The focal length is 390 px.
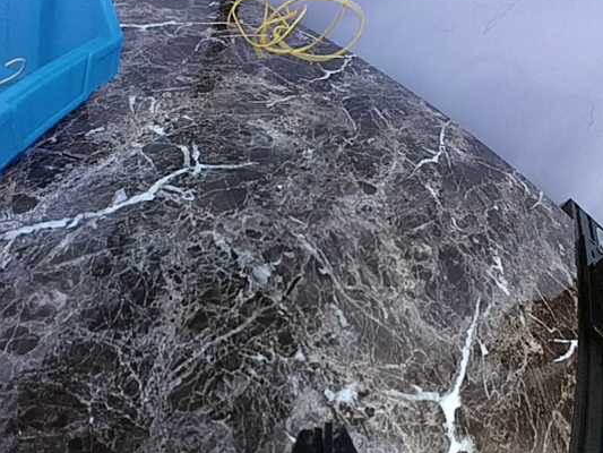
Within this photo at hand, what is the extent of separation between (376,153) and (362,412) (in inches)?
9.59

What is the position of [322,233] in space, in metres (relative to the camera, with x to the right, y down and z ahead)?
(0.014, 0.005, 0.254)

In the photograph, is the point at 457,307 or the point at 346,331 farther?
the point at 457,307

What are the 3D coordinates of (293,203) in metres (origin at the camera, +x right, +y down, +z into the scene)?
(-0.005, -0.016, 0.264)

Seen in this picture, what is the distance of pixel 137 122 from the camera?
10.37 inches

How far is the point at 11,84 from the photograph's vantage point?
239 millimetres

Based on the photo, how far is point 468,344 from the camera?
23.2 centimetres

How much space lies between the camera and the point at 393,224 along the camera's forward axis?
28.9 centimetres

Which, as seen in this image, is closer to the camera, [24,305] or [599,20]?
[24,305]

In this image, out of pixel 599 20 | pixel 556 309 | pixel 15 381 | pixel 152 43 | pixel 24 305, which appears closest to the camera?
pixel 15 381

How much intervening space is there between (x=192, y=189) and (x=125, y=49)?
20.9cm

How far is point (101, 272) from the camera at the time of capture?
17.7 cm

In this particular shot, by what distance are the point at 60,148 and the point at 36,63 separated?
9.8 centimetres

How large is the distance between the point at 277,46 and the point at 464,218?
0.311 metres

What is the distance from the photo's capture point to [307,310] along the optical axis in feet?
0.682

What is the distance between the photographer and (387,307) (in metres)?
0.230

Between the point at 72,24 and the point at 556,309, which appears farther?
the point at 556,309

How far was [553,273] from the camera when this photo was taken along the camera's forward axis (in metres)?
0.341

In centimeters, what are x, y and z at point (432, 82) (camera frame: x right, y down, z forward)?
(21.1, -23.5, 57.6)

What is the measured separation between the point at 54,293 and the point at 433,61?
59.7 cm

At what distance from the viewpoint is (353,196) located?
0.967 feet

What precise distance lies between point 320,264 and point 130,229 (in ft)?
0.373

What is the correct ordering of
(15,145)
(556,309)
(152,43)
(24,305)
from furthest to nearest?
(152,43), (556,309), (15,145), (24,305)
